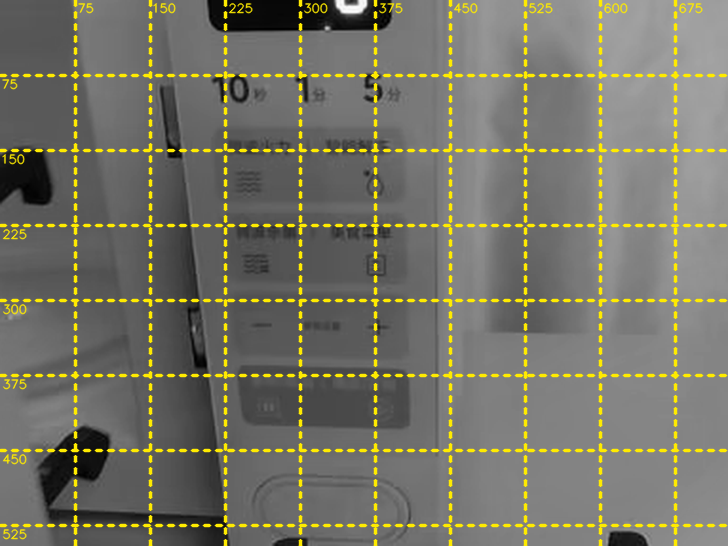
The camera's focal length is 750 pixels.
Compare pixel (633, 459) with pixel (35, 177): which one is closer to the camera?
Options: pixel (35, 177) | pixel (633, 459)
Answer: pixel (35, 177)
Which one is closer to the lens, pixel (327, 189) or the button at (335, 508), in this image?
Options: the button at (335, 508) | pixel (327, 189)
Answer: pixel (327, 189)
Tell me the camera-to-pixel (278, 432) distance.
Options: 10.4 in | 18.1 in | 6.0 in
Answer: 10.4 in
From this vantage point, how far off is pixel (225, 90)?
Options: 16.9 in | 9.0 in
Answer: 9.0 in
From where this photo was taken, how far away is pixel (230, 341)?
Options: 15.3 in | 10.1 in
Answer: 10.1 in
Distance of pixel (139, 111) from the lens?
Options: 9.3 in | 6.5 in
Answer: 9.3 in
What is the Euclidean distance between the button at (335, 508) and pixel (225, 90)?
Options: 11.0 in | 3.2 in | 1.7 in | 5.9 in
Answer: 5.9 in
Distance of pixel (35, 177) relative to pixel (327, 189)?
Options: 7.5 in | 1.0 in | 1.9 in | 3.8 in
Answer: 3.8 in
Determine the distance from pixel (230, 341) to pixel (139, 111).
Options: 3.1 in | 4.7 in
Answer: 3.1 in
